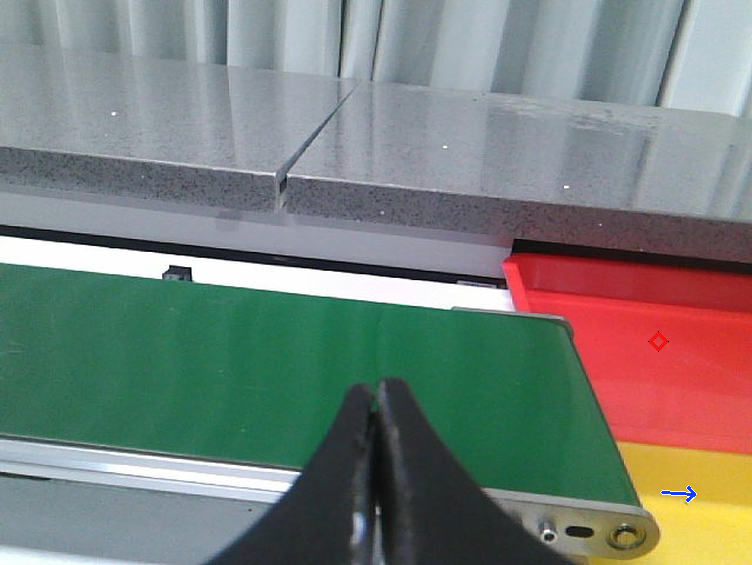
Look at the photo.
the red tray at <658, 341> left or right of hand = right
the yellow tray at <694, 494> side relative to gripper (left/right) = right
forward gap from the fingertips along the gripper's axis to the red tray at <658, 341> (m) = 0.328
